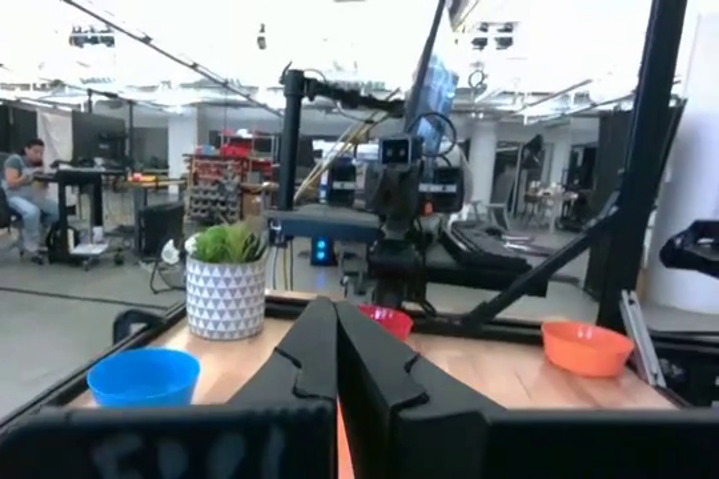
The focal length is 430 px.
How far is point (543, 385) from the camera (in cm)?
53.9
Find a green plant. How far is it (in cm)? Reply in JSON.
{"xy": [229, 245], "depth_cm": 64.5}
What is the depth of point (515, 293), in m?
0.691
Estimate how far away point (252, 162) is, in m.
4.468
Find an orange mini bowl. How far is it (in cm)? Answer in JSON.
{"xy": [586, 347], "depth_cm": 56.9}
